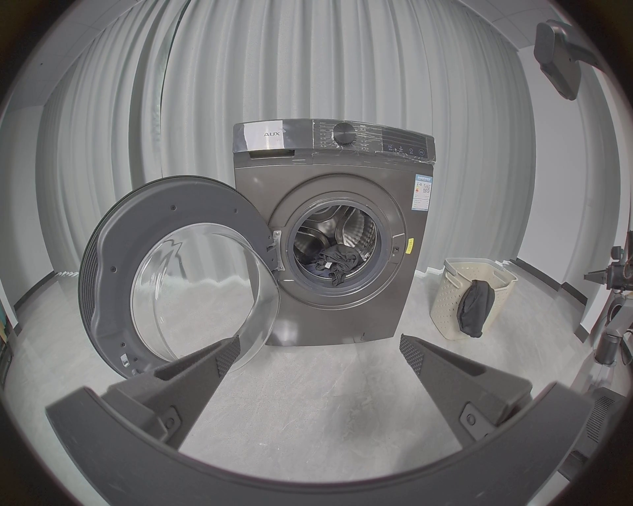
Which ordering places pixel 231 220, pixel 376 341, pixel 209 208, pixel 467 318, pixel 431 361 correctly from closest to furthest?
pixel 431 361 → pixel 209 208 → pixel 231 220 → pixel 467 318 → pixel 376 341

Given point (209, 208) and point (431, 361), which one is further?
point (209, 208)

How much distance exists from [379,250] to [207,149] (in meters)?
1.076

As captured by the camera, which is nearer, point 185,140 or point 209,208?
point 209,208

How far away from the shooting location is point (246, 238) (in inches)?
14.81

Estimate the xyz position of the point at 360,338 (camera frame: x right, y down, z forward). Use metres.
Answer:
(0.197, 0.387, 0.702)

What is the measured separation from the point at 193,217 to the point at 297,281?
383mm

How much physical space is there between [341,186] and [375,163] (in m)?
0.114

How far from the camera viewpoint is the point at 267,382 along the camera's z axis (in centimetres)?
54.4

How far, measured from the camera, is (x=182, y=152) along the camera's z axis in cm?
78.3

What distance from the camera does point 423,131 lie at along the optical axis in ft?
2.794

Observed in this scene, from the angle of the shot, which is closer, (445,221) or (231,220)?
(231,220)

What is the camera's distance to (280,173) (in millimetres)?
427

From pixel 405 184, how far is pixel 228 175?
3.069ft

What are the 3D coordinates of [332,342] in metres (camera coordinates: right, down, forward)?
(0.071, 0.399, 0.699)

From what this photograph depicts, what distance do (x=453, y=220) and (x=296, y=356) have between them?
144.0 cm

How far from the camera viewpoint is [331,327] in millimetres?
660

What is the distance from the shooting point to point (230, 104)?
716 mm

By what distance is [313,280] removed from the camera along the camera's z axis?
62.0cm

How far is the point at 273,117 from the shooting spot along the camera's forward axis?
2.619 feet

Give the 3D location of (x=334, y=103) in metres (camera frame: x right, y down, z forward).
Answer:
(0.102, -0.822, 0.761)

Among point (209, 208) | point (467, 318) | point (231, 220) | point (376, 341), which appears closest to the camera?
point (209, 208)

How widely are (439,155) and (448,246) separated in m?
0.731
